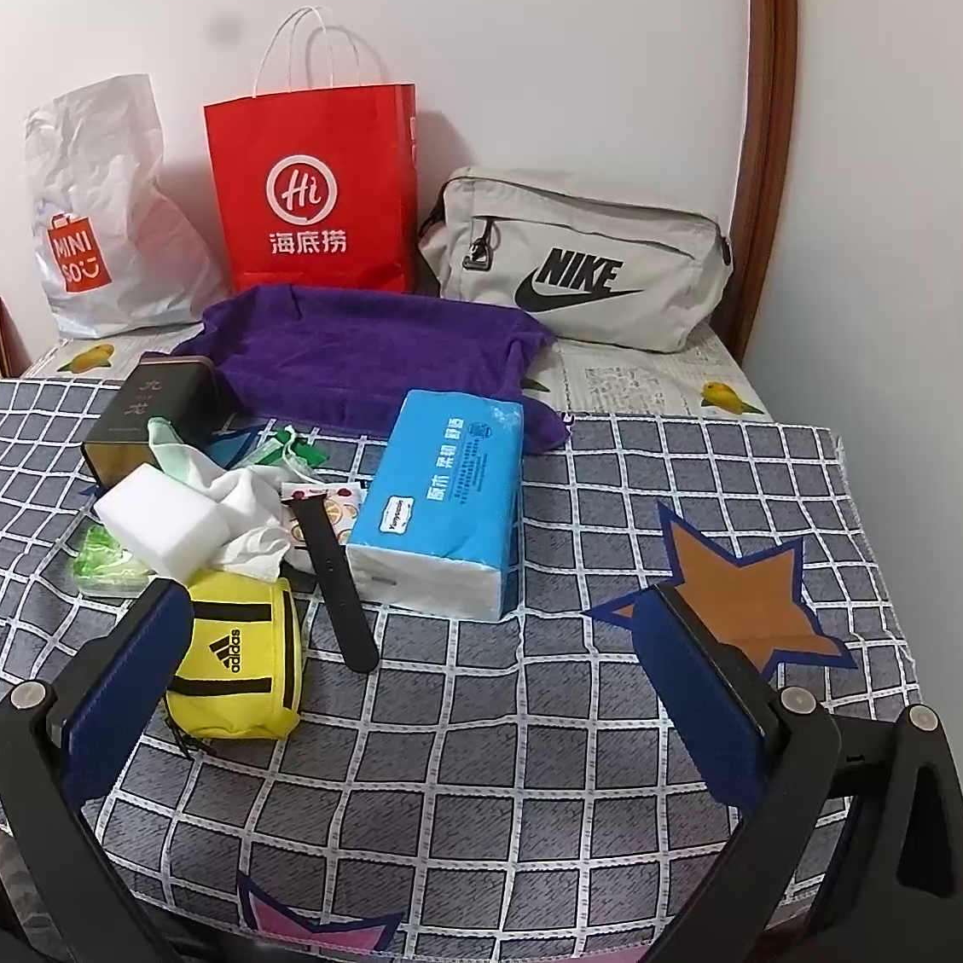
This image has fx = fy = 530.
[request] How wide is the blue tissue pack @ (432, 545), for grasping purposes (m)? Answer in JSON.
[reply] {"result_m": 0.088}
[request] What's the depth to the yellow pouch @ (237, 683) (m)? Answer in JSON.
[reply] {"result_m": 0.249}
